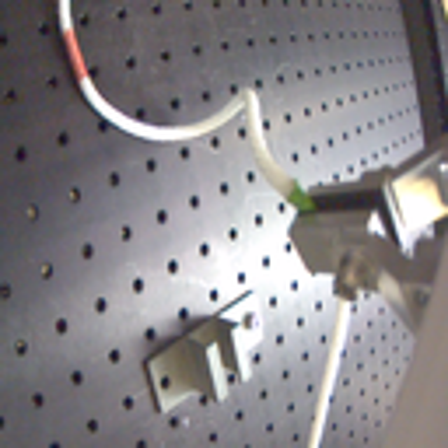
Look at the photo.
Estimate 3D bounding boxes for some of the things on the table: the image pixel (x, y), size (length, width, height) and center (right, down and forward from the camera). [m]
gray metal bracket: [201, 362]; [0.089, 0.033, 0.030]; [-0.003, 0.065, 0.236] m

